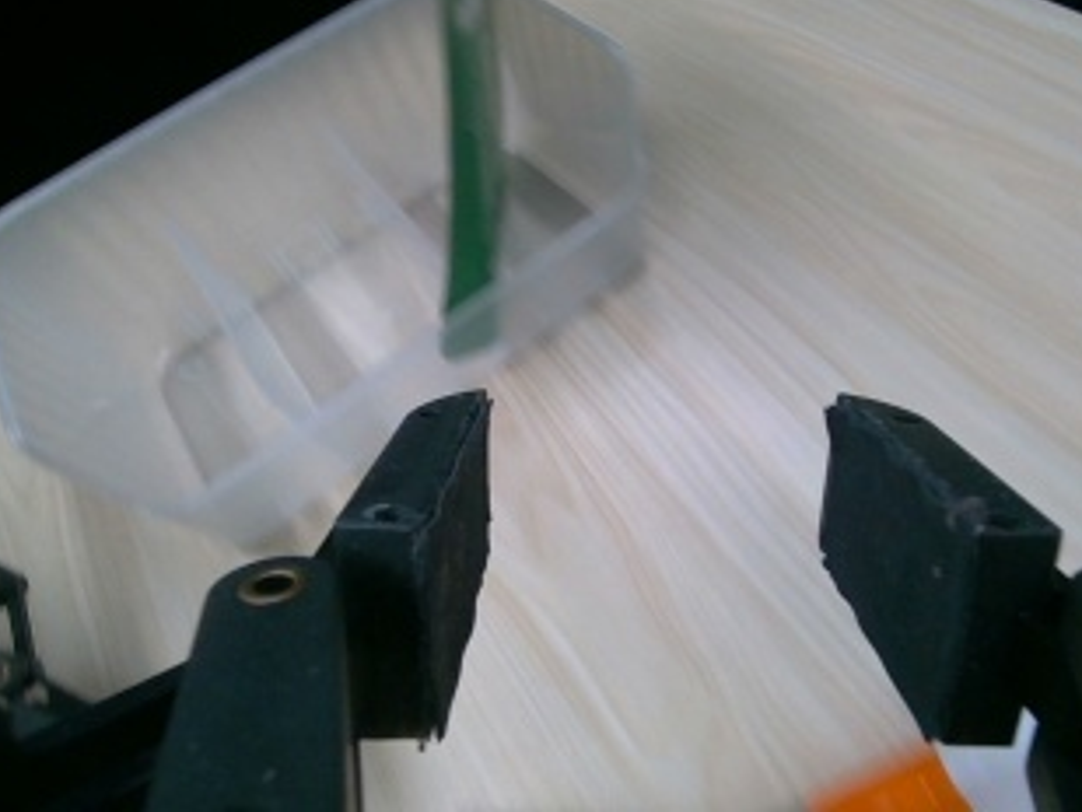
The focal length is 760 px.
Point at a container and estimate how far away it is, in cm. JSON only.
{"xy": [204, 281], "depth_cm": 35.2}
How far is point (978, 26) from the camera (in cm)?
37.5
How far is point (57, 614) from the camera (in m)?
0.298
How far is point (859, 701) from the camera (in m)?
0.224
